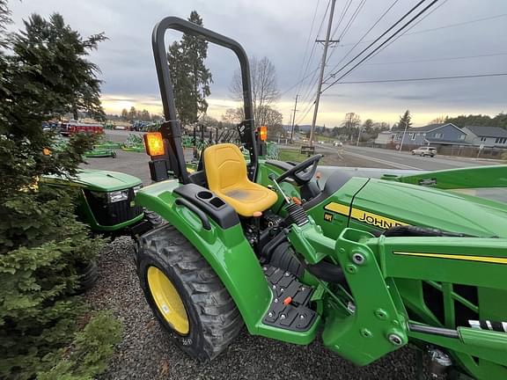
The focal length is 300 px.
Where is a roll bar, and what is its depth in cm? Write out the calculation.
Position in the image: (169, 96)
Opposite edges: (178, 18), (252, 179)
Size in the image = √((252 − 178)² + (179 − 18)²) = 177 px
Real size ≈ 112.5 cm
Depth = focal length × real size / size in the image = 300 × 112.5 / 177 = 190.7 cm
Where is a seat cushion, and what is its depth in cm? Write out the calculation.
Position in the image: (235, 180)
Opposite edges: (207, 148), (261, 210)
Size in the image = √((261 − 207)² + (210 − 148)²) = 82 px
Real size ≈ 60.9 cm
Depth = focal length × real size / size in the image = 300 × 60.9 / 82 = 222.8 cm
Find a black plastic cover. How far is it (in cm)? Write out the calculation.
Position in the image: (209, 204)
Opposite edges: (180, 186), (238, 223)
Size in the image = √((238 − 180)² + (223 − 186)²) = 69 px
Real size ≈ 38.9 cm
Depth = focal length × real size / size in the image = 300 × 38.9 / 69 = 169.1 cm
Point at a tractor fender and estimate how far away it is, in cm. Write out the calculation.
Position in the image: (215, 251)
Opposite edges: (153, 184), (268, 307)
Size in the image = √((268 − 153)² + (307 − 184)²) = 168 px
Real size ≈ 92.4 cm
Depth = focal length × real size / size in the image = 300 × 92.4 / 168 = 165.0 cm
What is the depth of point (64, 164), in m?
1.955
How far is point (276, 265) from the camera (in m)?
2.024
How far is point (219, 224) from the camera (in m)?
1.661
